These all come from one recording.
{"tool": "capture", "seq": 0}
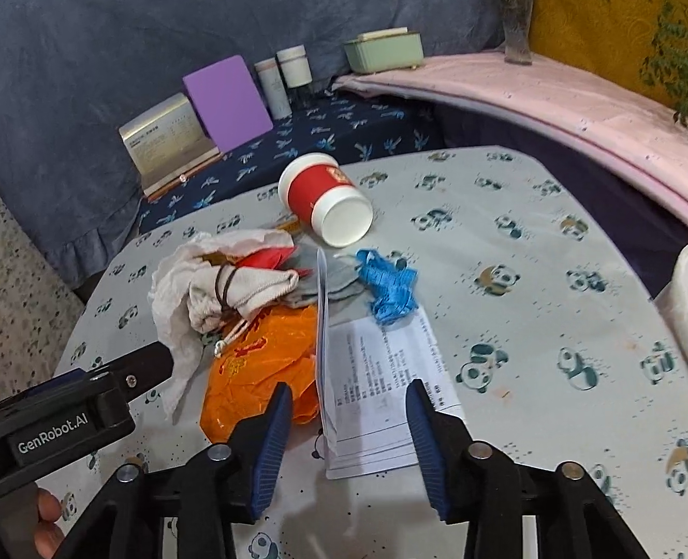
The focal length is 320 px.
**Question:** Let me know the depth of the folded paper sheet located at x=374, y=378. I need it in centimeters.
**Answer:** 19.3 cm

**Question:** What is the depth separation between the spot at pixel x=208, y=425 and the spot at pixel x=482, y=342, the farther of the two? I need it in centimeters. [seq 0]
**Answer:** 4.5 cm

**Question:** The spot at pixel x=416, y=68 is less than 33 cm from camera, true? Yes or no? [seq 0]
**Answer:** No

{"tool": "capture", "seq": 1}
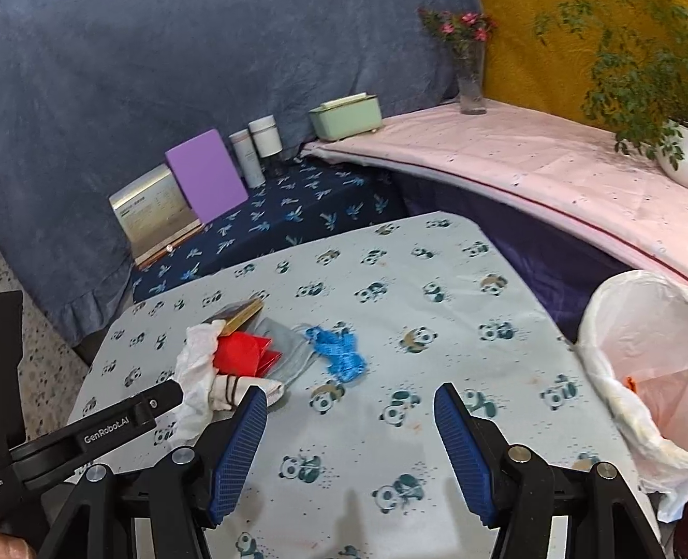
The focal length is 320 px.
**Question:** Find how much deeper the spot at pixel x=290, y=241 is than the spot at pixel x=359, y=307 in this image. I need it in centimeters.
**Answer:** 37.4 cm

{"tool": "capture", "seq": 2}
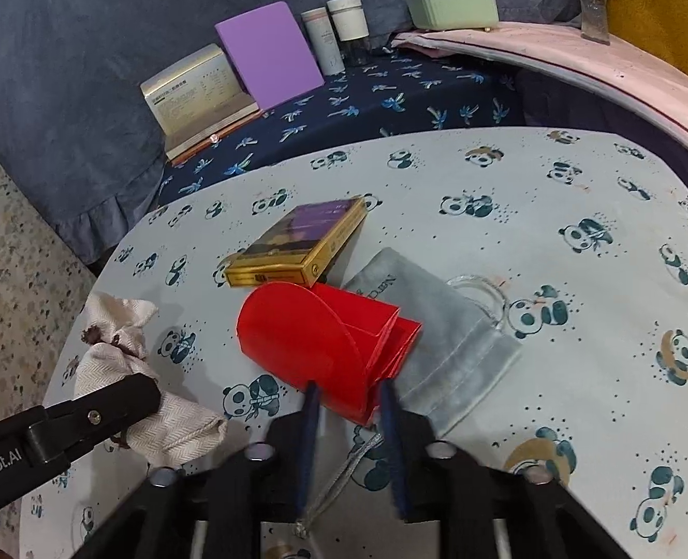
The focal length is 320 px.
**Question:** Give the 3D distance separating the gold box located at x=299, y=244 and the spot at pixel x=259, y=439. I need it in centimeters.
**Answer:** 10.0 cm

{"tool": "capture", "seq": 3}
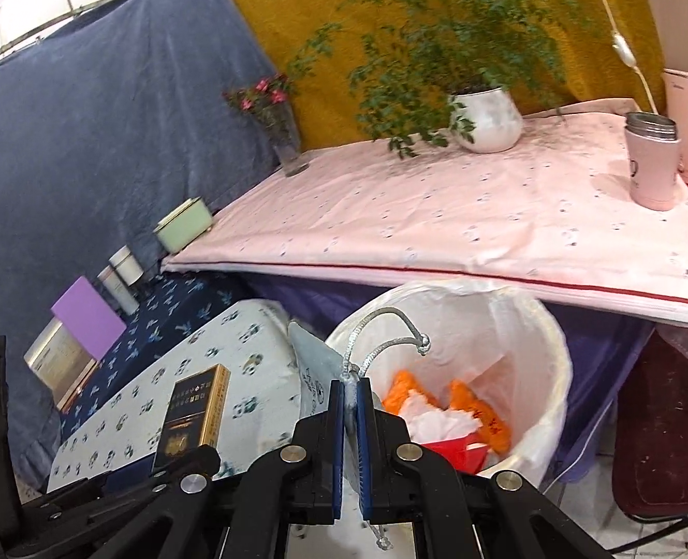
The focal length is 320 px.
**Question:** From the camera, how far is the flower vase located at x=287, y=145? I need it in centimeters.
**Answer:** 111.1 cm

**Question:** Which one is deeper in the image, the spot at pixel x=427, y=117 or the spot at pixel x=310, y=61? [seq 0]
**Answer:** The spot at pixel x=310, y=61

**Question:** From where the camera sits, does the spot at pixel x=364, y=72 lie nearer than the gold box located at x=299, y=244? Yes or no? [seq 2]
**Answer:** No

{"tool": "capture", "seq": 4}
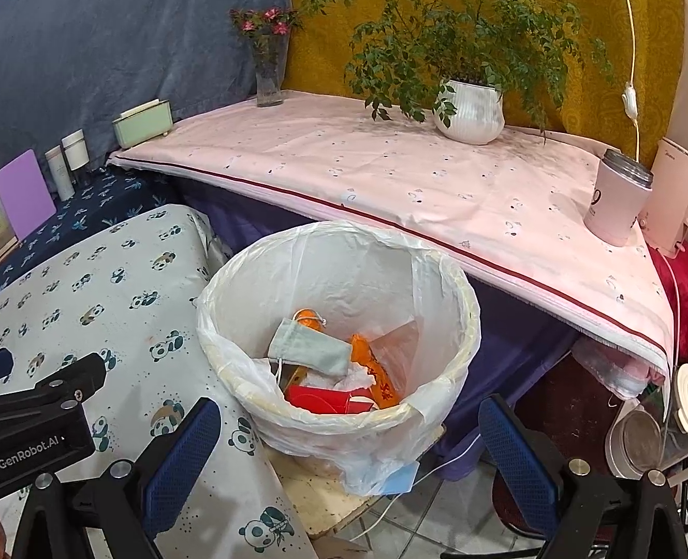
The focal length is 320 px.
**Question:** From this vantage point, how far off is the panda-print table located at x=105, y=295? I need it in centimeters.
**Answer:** 31.7 cm

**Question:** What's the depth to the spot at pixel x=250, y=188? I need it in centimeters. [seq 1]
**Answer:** 97.4 cm

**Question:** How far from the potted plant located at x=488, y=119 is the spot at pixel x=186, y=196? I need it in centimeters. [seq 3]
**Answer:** 102.7 cm

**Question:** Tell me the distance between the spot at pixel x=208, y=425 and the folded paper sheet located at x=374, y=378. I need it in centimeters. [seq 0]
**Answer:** 10.4 cm

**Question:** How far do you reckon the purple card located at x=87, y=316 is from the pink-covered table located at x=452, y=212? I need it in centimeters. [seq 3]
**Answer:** 103.6 cm

